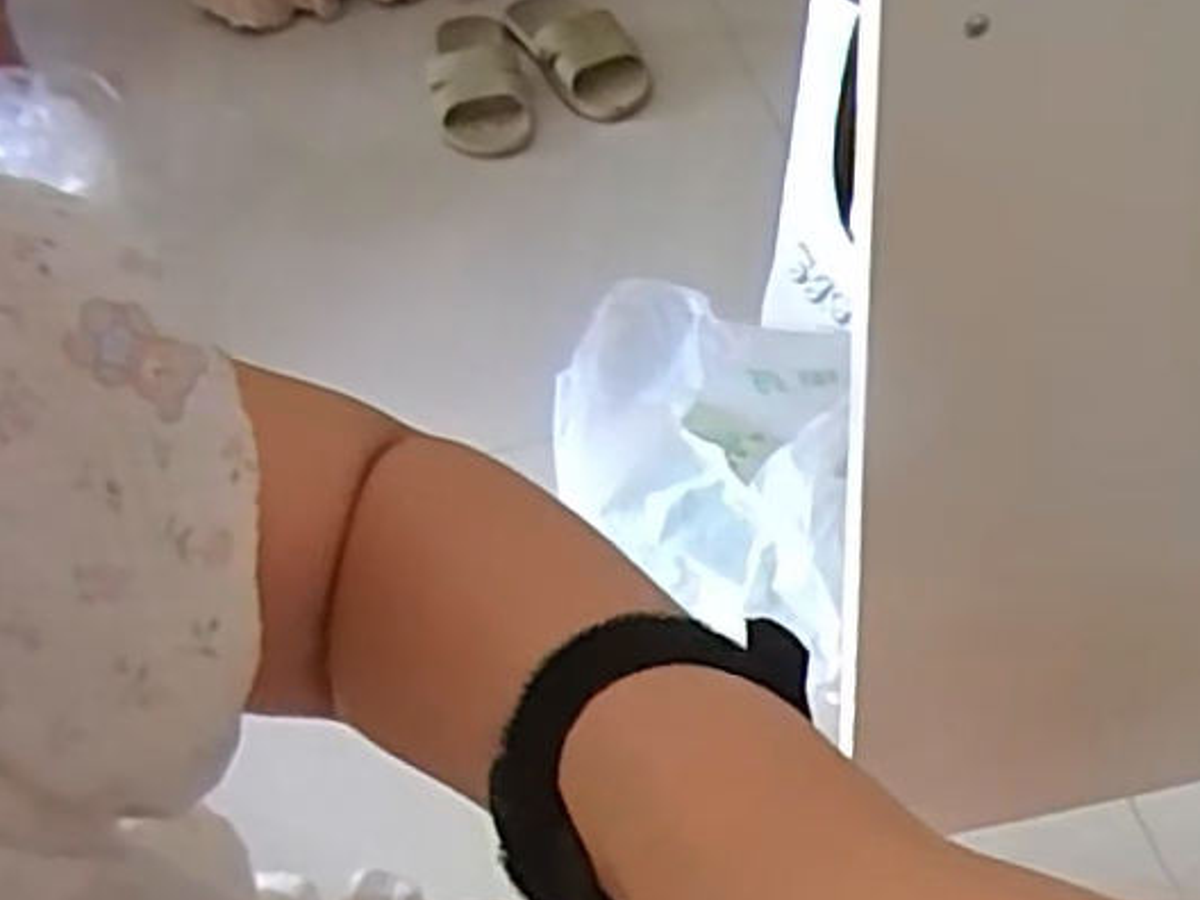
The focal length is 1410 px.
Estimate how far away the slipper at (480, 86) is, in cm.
158.0
